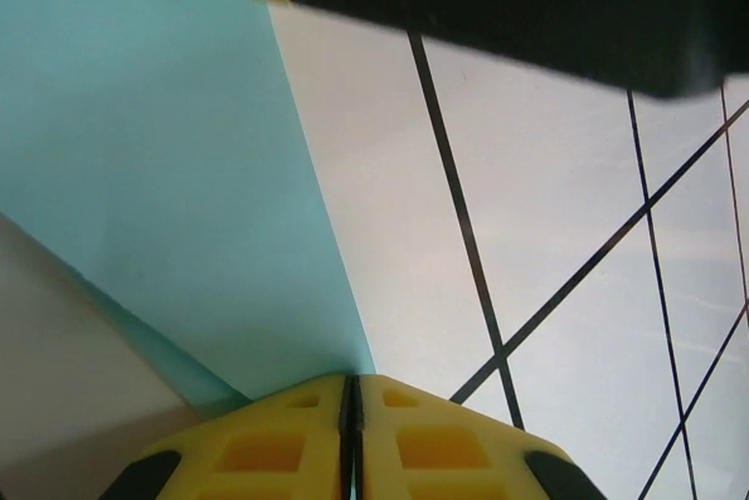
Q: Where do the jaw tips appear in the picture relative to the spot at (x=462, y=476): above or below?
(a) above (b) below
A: a
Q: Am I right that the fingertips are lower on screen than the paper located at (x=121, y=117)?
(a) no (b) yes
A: b
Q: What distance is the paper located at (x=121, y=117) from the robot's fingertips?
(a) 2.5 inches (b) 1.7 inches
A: a
